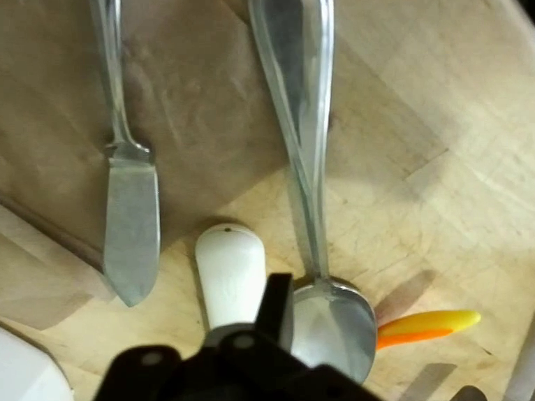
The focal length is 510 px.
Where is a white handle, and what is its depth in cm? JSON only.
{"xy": [229, 273], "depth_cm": 22.3}
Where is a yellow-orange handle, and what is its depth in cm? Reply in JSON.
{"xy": [429, 326], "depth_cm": 24.3}
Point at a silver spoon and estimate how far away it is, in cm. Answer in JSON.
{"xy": [333, 330], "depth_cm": 25.7}
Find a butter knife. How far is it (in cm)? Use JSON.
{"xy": [131, 224], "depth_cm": 20.8}
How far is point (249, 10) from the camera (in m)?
0.155
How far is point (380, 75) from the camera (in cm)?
17.3
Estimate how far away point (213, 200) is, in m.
0.212
